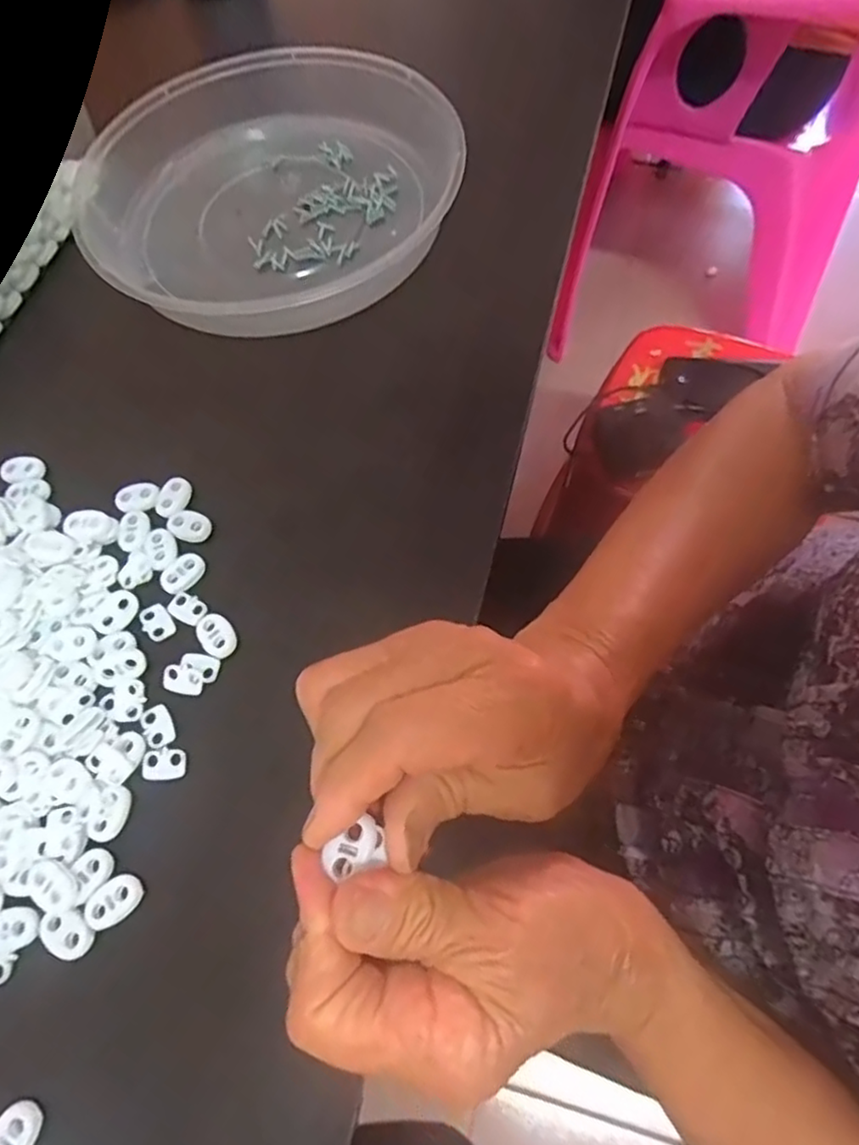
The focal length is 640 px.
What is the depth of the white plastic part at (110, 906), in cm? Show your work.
Endpoints: (87, 924), (139, 879)
Actual size ≈ 2.7 cm
Apparent size = √((139 − 87)² + (924 − 879)²) = 69 px
Distance from the camera = focal length × actual size ÷ apparent size = 640 × 2.7 ÷ 69 = 25.0 cm
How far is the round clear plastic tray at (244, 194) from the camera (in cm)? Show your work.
Endpoints: (74, 191), (458, 191)
Actual size ≈ 24.7 cm
Apparent size = 458 − 74 = 384 px
Distance from the camera = focal length × actual size ÷ apparent size = 640 × 24.7 ÷ 384 = 41.2 cm
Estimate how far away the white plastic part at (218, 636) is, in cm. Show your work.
Endpoints: (204, 616), (229, 656)
Actual size ≈ 2.2 cm
Apparent size = √((229 − 204)² + (656 − 616)²) = 47 px
Distance from the camera = focal length × actual size ÷ apparent size = 640 × 2.2 ÷ 47 = 30.0 cm
